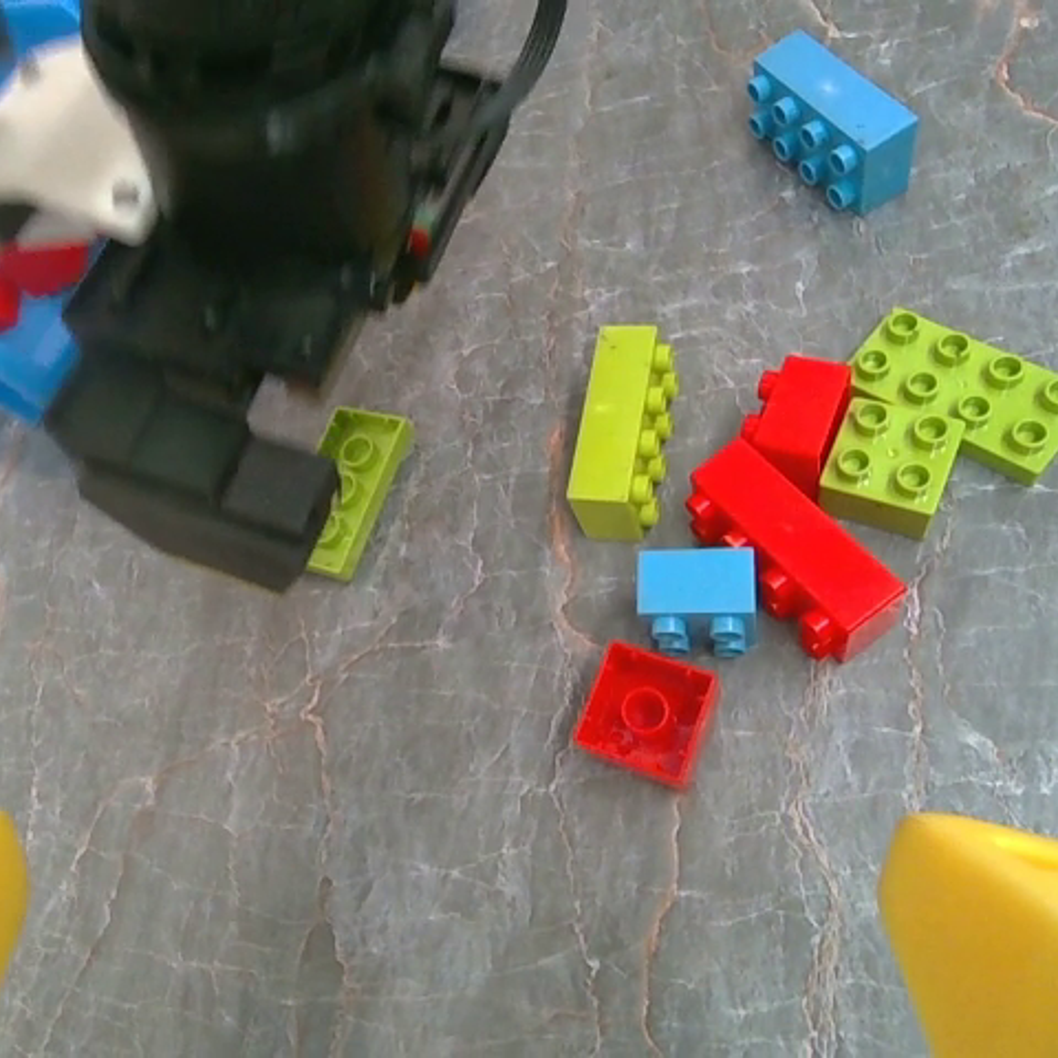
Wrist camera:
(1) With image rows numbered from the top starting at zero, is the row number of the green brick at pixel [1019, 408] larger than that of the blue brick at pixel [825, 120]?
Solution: yes
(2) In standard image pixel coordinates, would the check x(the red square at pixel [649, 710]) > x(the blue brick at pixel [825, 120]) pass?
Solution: no
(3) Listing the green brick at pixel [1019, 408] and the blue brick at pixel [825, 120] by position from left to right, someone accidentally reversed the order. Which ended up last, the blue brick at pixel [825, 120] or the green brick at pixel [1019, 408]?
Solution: the blue brick
